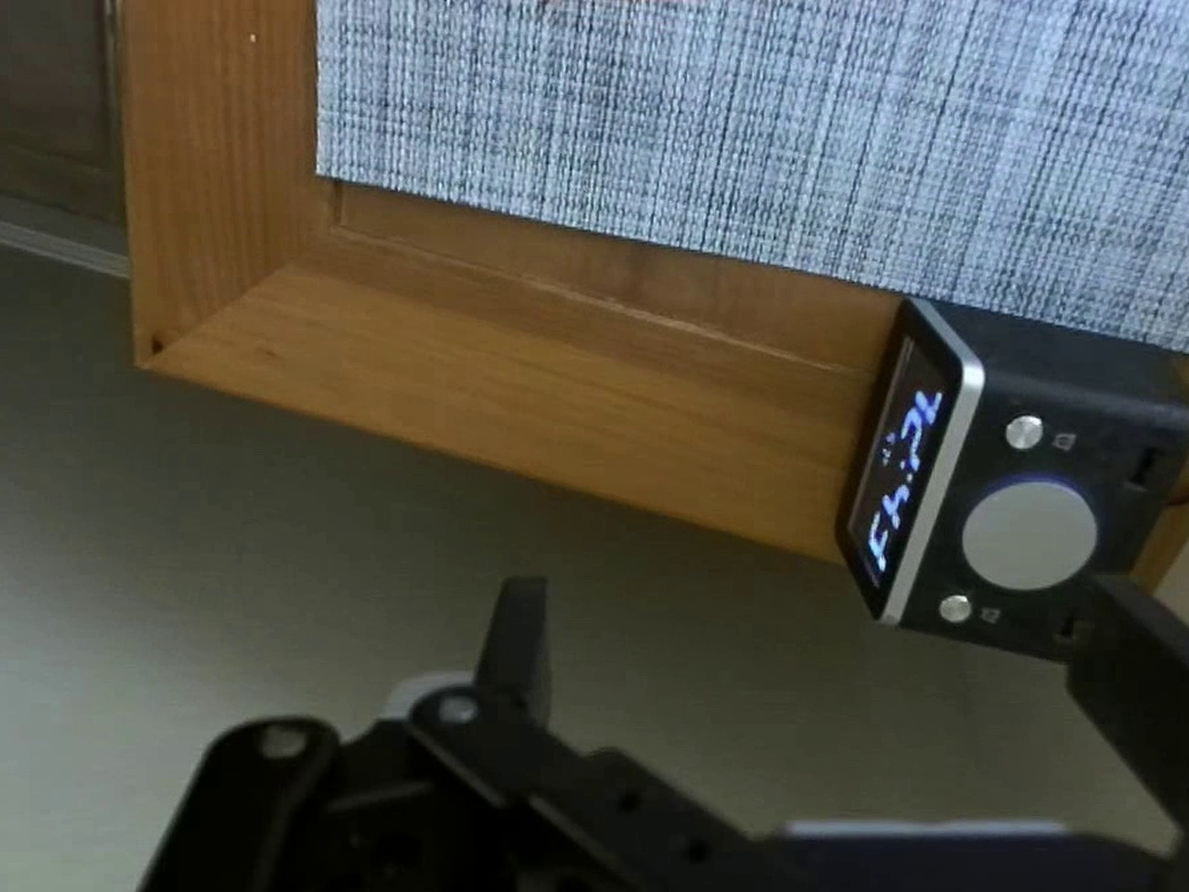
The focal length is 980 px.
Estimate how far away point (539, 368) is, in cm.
36.9
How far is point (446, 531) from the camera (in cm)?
70.4
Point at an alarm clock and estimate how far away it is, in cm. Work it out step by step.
Location: (1025, 494)
Edge pixels: (978, 642), (1054, 327)
Size in pixels = √((1054 − 978)² + (642 − 327)²) = 324 px
Actual size ≈ 10.4 cm
Depth = focal length × actual size / size in pixels = 980 × 10.4 / 324 = 31.5 cm
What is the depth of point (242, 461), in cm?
74.0
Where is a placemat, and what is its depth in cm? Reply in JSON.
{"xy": [839, 148], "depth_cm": 31.2}
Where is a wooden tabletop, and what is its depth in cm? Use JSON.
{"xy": [519, 388], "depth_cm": 37.5}
